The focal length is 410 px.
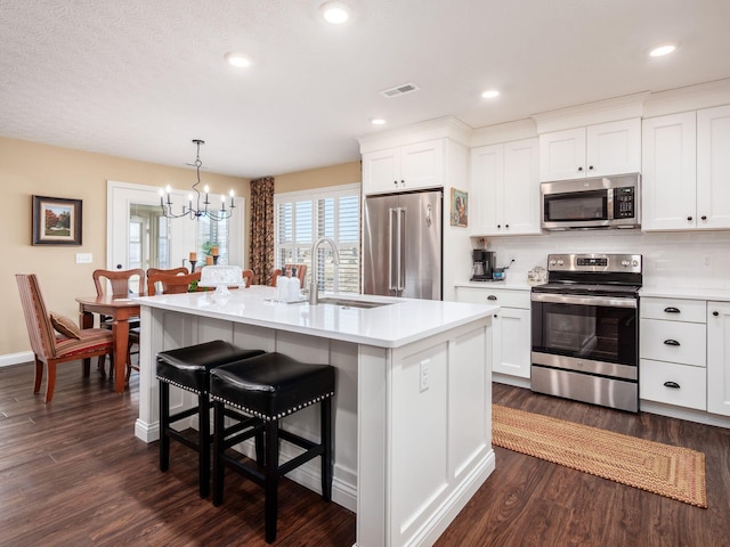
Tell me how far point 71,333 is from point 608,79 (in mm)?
4630

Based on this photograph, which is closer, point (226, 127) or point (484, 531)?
point (484, 531)

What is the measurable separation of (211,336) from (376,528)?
5.23 ft

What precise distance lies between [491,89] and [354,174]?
8.51 ft

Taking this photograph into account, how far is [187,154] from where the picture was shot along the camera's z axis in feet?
16.6

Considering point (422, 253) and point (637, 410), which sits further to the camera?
point (422, 253)

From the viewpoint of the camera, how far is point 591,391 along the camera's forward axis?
10.8 feet

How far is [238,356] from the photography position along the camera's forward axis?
2162mm

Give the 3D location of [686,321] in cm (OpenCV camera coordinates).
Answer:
(230, 35, 295)

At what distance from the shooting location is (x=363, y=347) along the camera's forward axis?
1.53m

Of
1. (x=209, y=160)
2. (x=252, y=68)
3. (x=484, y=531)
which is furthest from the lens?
(x=209, y=160)

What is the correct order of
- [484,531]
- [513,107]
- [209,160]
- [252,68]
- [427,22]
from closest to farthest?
[484,531], [427,22], [252,68], [513,107], [209,160]

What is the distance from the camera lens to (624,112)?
3.33m

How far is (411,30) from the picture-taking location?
233 centimetres

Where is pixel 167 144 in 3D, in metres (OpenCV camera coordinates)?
(-2.21, -1.45, 4.61)

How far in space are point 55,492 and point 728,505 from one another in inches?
128

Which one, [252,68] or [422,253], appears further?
[422,253]

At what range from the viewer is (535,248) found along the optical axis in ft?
13.4

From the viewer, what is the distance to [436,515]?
175 cm

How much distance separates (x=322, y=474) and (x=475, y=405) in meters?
0.84

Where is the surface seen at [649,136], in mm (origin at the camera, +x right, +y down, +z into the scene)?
(2282, -1102, 3305)

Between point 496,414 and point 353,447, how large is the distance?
1.59 m

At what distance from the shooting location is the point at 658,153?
328 cm
